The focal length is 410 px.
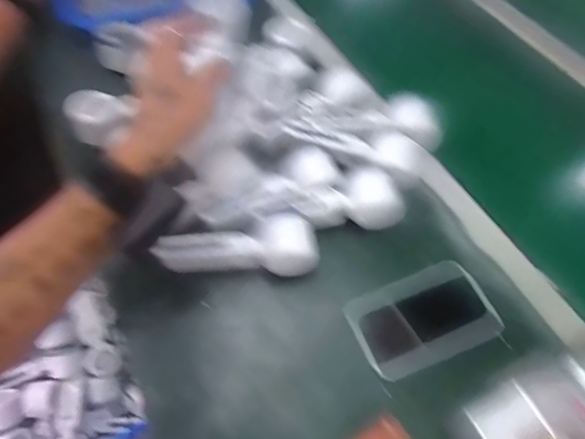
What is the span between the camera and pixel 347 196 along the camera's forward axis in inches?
18.70

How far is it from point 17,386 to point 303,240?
1.998ft

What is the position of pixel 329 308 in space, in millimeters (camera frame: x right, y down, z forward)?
(39, 95, 440)

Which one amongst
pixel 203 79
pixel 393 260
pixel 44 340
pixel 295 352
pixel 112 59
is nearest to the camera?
pixel 203 79

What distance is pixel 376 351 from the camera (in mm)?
423

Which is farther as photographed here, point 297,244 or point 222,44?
point 222,44

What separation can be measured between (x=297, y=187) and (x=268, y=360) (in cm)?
19.2

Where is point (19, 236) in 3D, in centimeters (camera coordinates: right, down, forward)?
(-21.6, 1.4, 32.7)

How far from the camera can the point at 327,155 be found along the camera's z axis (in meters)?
0.490

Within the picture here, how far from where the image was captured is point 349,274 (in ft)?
1.550

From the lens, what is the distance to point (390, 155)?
49.4cm

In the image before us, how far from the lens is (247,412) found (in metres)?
0.402

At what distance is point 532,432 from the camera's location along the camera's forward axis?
31.7 cm

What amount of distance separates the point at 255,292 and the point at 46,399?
0.507 meters

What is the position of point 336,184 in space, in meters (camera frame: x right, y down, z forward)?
(0.052, -0.041, 0.477)

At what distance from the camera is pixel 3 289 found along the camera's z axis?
12.47 inches

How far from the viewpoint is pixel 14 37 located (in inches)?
22.65

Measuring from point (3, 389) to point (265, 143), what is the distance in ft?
2.075

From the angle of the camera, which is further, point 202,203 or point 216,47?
point 216,47

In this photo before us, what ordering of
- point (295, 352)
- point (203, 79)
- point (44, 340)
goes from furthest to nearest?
1. point (44, 340)
2. point (295, 352)
3. point (203, 79)

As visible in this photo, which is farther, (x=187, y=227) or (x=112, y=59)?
(x=112, y=59)

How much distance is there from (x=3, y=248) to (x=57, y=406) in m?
0.505

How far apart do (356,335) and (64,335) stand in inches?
21.79
